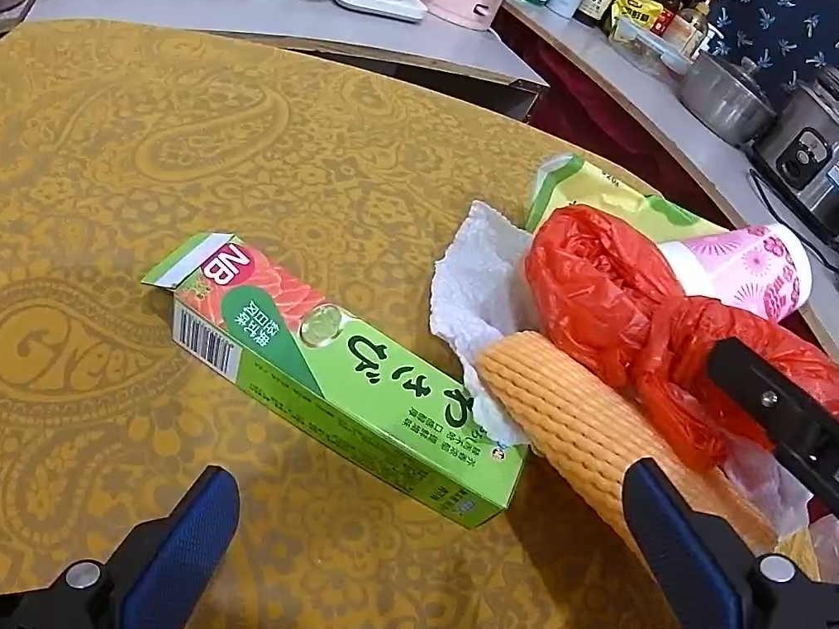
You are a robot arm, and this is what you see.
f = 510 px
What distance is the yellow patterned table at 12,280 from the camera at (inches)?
Around 6.8 in
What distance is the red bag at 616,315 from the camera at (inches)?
Around 7.8 in
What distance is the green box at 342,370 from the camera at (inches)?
Around 7.2 in
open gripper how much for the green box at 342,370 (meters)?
Around 0.048 m
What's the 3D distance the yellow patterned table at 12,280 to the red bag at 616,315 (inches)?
Around 10.5 in
